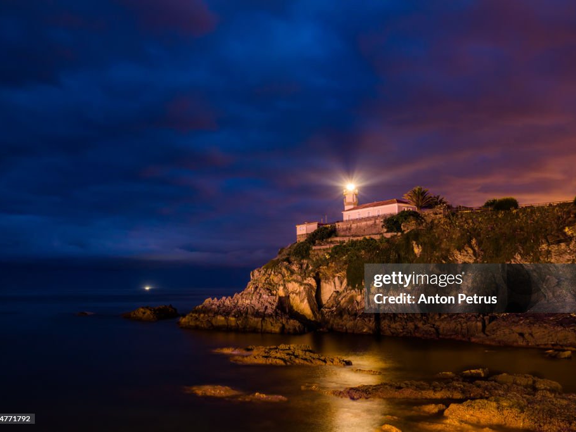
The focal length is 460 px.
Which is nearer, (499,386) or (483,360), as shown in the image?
(499,386)

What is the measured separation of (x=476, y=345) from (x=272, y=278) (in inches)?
1080

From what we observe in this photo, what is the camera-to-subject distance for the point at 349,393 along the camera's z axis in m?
23.7

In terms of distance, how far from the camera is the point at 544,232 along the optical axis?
44909mm

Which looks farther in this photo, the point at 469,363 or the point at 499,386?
the point at 469,363

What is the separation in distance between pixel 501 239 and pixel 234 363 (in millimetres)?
30596

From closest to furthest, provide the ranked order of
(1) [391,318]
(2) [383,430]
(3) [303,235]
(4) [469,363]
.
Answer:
(2) [383,430] → (4) [469,363] → (1) [391,318] → (3) [303,235]

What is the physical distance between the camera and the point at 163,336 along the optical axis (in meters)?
50.7

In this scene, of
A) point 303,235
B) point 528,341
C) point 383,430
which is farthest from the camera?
point 303,235

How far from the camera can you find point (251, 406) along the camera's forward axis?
22.3 metres

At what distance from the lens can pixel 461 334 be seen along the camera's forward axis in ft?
139

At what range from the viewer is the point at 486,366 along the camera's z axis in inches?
1191

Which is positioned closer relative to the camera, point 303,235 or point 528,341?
point 528,341

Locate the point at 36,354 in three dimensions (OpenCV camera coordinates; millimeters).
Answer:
(-22316, 12311, 41436)

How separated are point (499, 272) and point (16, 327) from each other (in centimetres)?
6334

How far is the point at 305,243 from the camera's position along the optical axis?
6714 centimetres

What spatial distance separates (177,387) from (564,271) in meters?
35.9

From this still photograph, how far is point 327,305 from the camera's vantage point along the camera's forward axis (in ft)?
181

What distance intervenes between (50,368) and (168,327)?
24.5 metres

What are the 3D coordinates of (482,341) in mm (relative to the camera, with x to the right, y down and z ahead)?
(17199, 11125, 40081)

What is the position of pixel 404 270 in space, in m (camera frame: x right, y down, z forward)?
(13.37, 6.22, 52.20)

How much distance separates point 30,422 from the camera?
21.9m

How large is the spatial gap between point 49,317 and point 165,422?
6983 centimetres
